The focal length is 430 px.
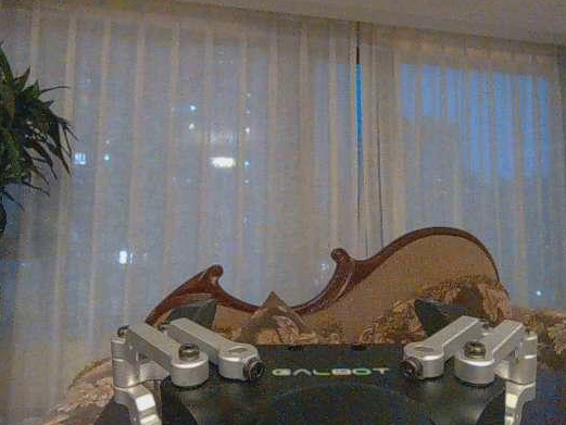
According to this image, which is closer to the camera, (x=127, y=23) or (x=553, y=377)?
(x=553, y=377)

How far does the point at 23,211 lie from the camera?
2.349 metres

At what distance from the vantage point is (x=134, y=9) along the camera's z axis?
2509 mm

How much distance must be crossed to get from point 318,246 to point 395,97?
1.104 metres

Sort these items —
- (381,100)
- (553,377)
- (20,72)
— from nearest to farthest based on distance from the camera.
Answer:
(553,377) → (20,72) → (381,100)

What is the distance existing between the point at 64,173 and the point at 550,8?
279.4 cm

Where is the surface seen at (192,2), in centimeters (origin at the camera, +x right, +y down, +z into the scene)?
(-54.0, -126.0, 256.1)

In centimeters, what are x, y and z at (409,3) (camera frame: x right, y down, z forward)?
(68.3, -113.1, 227.7)

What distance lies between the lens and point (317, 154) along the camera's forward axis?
8.663 feet

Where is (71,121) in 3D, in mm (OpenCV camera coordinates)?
(-1180, -509, 2403)

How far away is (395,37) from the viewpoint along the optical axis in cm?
280.9

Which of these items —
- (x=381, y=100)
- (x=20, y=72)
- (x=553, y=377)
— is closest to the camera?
(x=553, y=377)

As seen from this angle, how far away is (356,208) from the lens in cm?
266.6

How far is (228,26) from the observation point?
2.589m

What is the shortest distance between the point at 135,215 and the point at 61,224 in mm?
391

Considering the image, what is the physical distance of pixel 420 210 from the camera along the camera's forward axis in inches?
107.88

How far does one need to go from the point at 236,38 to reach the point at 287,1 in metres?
0.422

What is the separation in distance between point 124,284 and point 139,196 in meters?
0.503

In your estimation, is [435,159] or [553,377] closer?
[553,377]

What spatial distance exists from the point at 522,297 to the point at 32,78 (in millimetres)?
3232

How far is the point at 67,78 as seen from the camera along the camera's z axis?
7.977 feet

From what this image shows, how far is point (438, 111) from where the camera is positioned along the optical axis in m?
2.822
